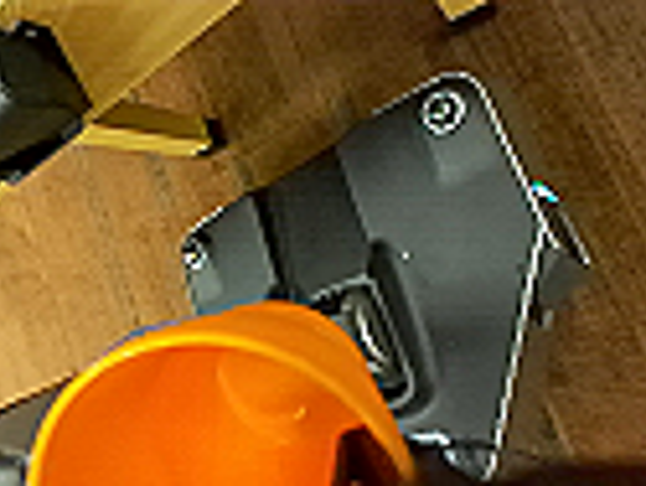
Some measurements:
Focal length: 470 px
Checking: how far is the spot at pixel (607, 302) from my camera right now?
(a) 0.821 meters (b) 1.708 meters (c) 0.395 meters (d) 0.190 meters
(a) 0.821 meters

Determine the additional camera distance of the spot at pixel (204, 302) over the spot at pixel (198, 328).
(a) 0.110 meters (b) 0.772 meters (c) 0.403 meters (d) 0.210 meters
(b) 0.772 meters

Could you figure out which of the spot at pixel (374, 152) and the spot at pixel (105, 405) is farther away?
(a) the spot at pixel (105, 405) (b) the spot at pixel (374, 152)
(b) the spot at pixel (374, 152)

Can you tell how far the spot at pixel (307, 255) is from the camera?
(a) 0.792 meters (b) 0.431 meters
(a) 0.792 meters

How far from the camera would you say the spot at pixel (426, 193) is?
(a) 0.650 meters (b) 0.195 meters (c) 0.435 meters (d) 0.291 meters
(a) 0.650 meters

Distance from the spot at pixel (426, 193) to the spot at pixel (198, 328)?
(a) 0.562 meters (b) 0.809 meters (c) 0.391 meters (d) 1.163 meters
(a) 0.562 meters

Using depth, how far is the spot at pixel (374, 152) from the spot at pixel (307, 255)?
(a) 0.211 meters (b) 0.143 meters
(a) 0.211 meters

